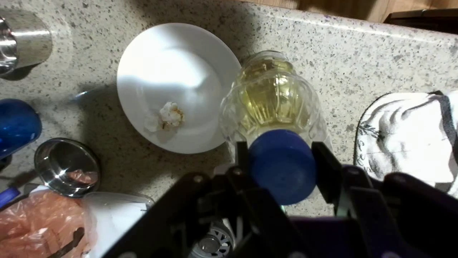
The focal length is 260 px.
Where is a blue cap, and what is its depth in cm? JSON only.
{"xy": [282, 170], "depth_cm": 15.1}
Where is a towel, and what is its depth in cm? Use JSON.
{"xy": [408, 139], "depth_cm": 40.0}
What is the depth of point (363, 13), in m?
1.164
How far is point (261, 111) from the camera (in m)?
0.206
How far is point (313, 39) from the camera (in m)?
0.403
